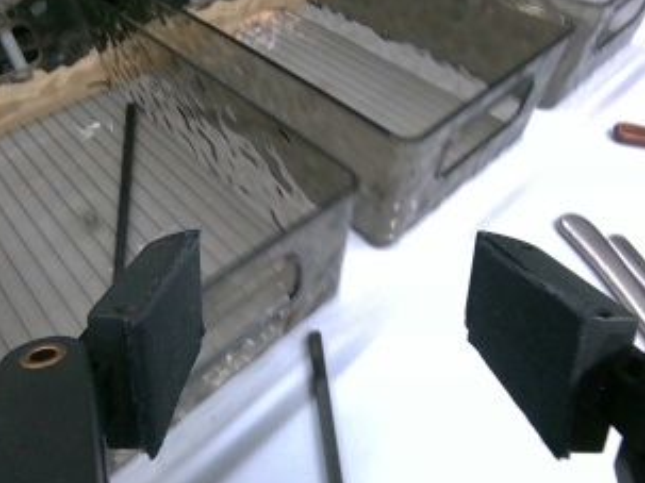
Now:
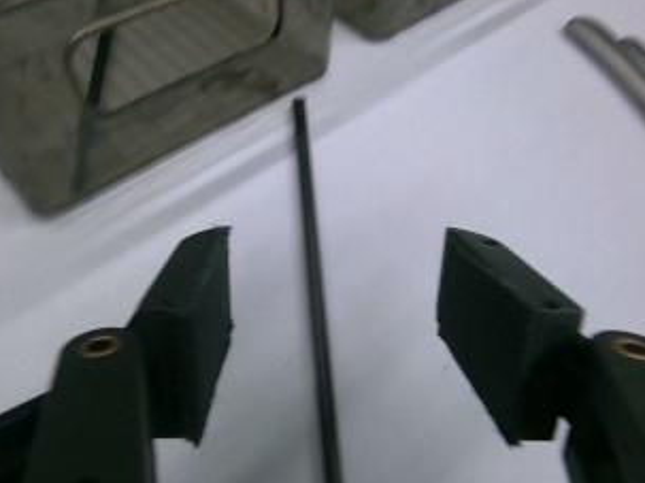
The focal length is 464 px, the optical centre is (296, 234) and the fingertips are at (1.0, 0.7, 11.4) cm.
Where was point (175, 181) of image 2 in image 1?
[200, 443]
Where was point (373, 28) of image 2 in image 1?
[378, 235]
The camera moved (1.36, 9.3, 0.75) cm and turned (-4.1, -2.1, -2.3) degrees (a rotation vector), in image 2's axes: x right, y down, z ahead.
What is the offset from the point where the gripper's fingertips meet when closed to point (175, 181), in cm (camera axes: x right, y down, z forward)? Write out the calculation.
Same point in image 1: (200, 443)
Lens distortion: small
Without the rotation = (200, 443) rotated by (4.1, 2.1, 2.3) degrees = (213, 399)
Disparity in y = 399 - 181 = 218 px
Pixels from centre = 399 - 234 = 165 px
Depth = (focal length × move down - pixels from centre × move ahead) / disparity = (464 × 9.3 - 165 × 0.75) / 218 = (4315.2 - 123.75) / 218 = 4191.45 / 218 = 19.2 cm
Right of the camera = (x - centre x) × depth / focal length = (175 - 296) × 19.2 / 464 = -5.0 cm
Down from the camera = (y - centre y) × depth / focal length = (181 - 234) × 19.2 / 464 = -2.2 cm
Offset = (right, down, depth) - fingertips = (-5.0, -2.2, 19.2) - (1.0, 0.7, 11.4) = (-6.0, -2.9, 7.8) cm
Would closing now pinch that exact spot? no
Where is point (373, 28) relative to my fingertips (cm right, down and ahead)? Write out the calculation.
Same point in image 1: (378, 235)
Lens distortion: small
Without the rotation = (378, 235) rotated by (4.1, 2.1, 2.3) degrees = (396, 205)
Disparity in y = 205 - 28 = 177 px
Pixels from centre = 205 - 234 = -29 px
Depth = (focal length × move down - pixels from centre × move ahead) / disparity = (464 × 9.3 - (-29) × 0.75) / 177 = (4315.2 - (-21.75)) / 177 = 4336.95 / 177 = 24.5 cm
Right of the camera = (x - centre x) × depth / focal length = (373 - 296) × 24.5 / 464 = 4.1 cm
Down from the camera = (y - centre y) × depth / focal length = (28 - 234) × 24.5 / 464 = -10.9 cm
Offset = (right, down, depth) - fingertips = (4.1, -10.9, 24.5) - (1.0, 0.7, 11.4) = (3.1, -11.6, 13.1) cm
Would closing now pinch that exact spot? no
